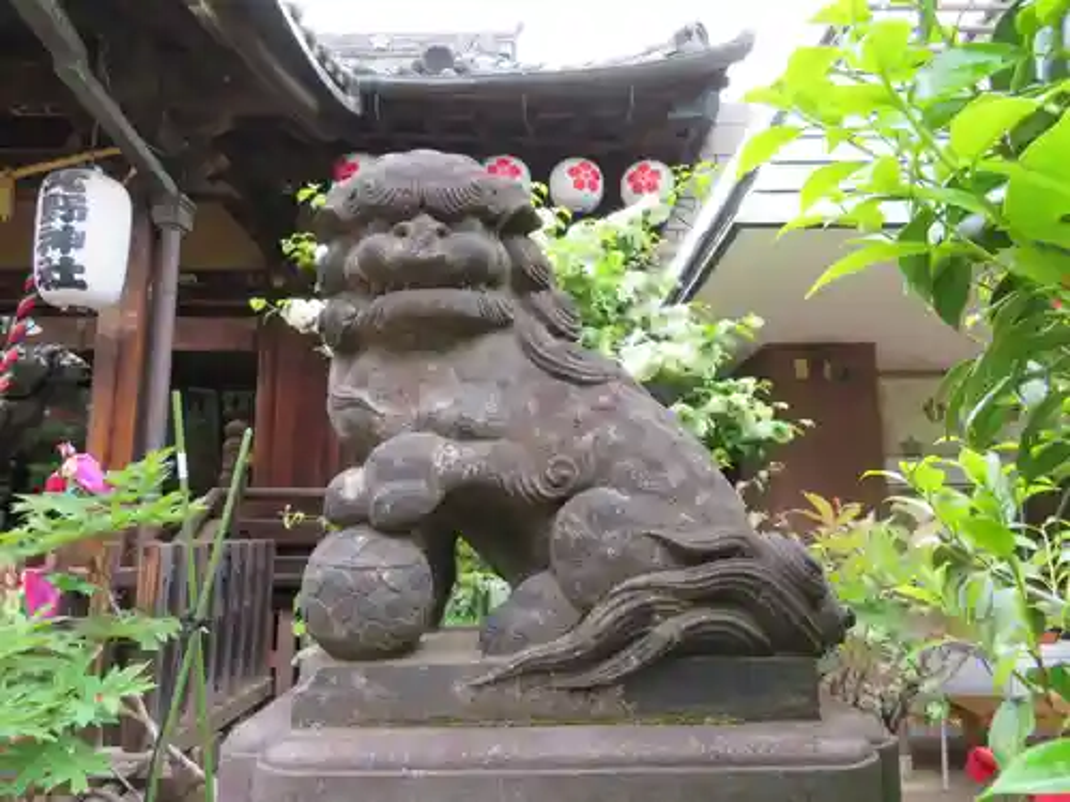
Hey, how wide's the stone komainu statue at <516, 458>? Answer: 0.93 metres.
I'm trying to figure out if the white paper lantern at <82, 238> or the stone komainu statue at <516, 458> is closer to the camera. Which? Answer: The stone komainu statue.
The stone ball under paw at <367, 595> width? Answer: 0.20 metres.
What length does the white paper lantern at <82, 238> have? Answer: 0.46 metres.
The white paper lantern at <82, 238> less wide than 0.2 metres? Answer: No.
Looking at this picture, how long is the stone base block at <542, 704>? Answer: 0.80 metres.
